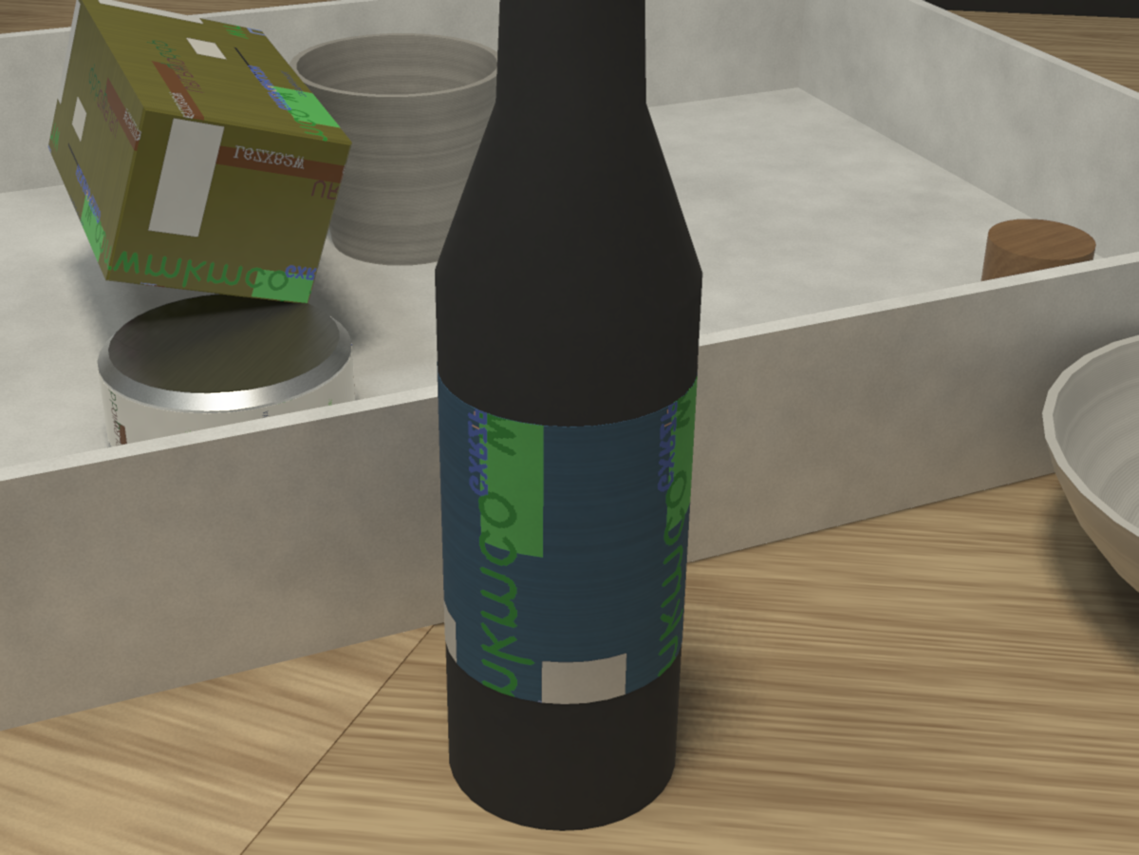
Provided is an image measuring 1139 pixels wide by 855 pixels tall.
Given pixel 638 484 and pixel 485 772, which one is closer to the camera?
pixel 638 484

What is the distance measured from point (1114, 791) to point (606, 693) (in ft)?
0.458

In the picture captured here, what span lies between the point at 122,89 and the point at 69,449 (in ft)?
0.402

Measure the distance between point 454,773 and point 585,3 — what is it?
0.203 meters

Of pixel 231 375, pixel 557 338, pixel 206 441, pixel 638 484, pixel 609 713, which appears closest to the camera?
pixel 557 338

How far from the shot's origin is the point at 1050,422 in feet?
1.617

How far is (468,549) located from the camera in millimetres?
383

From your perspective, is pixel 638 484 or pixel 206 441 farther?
pixel 206 441

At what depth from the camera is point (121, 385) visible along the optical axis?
1.761 ft

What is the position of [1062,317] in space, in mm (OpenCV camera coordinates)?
(159, -35, 534)

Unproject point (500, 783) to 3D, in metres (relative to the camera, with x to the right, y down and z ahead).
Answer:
(-0.017, 0.088, 0.410)

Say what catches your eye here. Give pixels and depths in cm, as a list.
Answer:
- can (220, 366): 54.4 cm
- cup (401, 136): 66.6 cm

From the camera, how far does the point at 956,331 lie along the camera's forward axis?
517 millimetres

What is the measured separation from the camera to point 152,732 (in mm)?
441

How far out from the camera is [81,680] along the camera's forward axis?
444mm

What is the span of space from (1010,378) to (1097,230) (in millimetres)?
215

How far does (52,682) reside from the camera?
1.446 ft

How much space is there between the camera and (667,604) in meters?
0.394
